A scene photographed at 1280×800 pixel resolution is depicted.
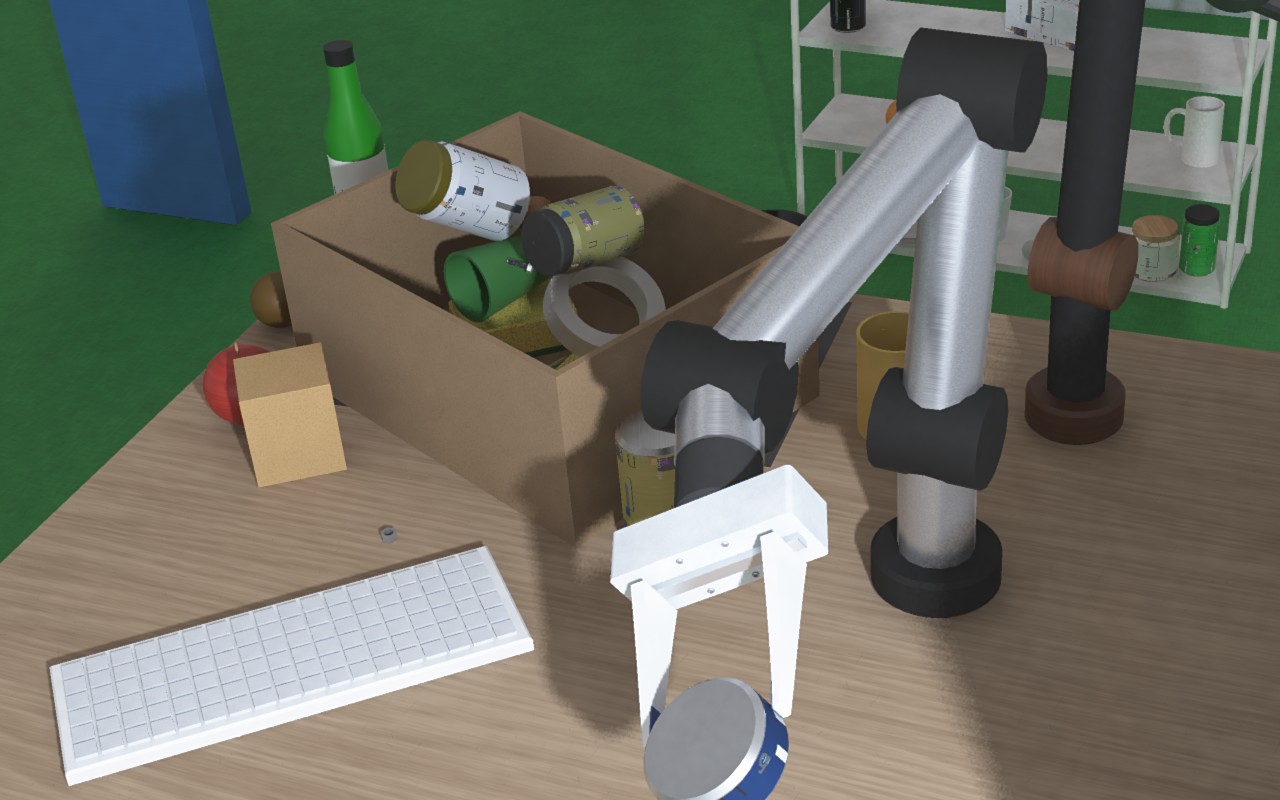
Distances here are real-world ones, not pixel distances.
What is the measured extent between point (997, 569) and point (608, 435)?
33.1 centimetres

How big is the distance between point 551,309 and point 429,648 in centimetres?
38.4

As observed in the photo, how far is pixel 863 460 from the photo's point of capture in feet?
5.45

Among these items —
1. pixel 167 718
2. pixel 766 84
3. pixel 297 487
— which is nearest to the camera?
pixel 167 718

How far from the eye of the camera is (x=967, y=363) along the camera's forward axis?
139.1 centimetres

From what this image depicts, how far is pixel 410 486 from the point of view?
1680 mm

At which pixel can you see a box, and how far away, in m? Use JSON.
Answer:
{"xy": [289, 414], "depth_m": 1.662}

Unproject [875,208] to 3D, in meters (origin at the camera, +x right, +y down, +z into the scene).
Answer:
(0.162, -0.131, 1.307)

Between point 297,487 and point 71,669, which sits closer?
point 71,669

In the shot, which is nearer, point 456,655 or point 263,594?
point 456,655

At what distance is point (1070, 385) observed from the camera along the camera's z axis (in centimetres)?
164.1

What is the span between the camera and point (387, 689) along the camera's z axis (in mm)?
1452

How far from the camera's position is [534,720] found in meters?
1.42

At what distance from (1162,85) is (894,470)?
2.05 meters

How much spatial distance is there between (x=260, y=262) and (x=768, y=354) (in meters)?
2.73

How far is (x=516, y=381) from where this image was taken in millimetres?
1542

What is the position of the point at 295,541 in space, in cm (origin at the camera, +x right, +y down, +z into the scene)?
(-29.4, 12.1, 162.5)

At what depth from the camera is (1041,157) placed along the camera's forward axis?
350.2 cm
